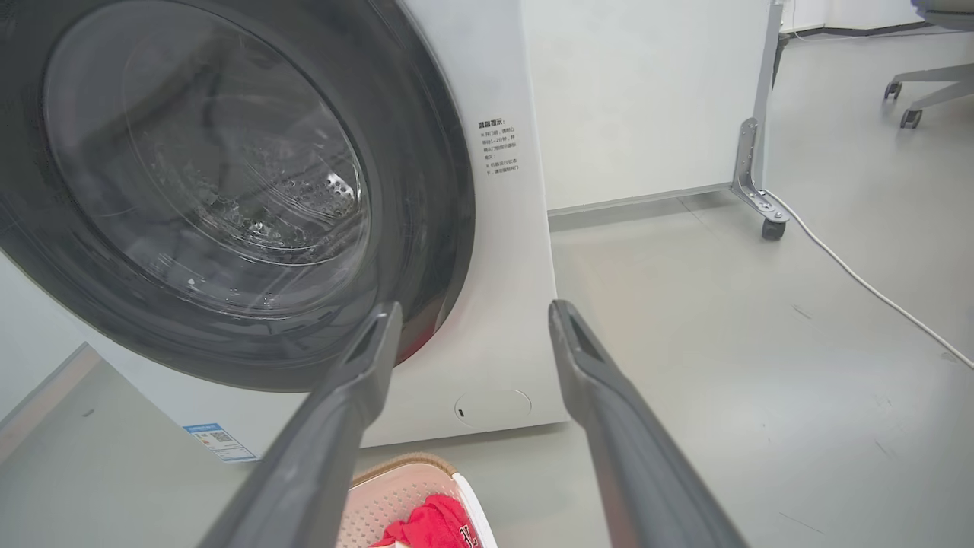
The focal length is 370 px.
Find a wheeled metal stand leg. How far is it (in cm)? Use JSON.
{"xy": [755, 196], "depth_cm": 96.1}
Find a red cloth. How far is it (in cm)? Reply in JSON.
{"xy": [437, 527], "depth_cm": 43.2}
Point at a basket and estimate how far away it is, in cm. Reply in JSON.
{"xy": [390, 489], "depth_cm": 46.0}
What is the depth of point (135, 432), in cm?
82.8
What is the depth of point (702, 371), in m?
0.654
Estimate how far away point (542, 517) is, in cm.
52.0
